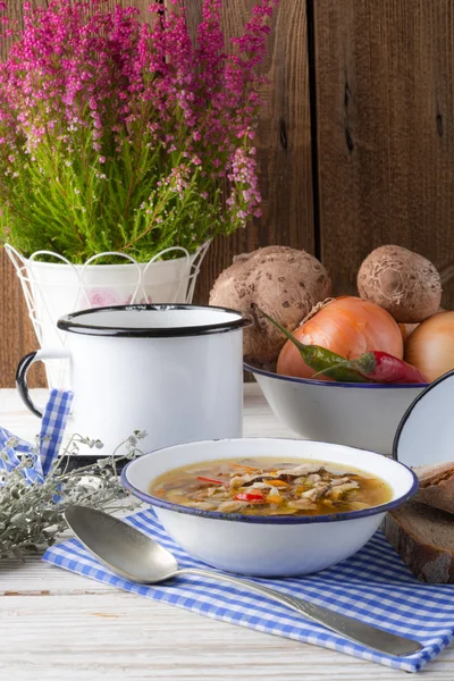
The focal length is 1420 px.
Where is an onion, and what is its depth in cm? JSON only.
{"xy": [343, 334], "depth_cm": 99.3}
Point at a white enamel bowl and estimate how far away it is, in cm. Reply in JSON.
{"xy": [267, 531], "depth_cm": 72.3}
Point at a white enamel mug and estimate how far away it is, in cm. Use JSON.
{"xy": [150, 372], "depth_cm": 88.6}
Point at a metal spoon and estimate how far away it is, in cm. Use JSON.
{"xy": [164, 568], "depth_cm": 75.6}
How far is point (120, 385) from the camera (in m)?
0.89
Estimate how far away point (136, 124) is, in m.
1.10
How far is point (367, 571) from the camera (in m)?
0.77
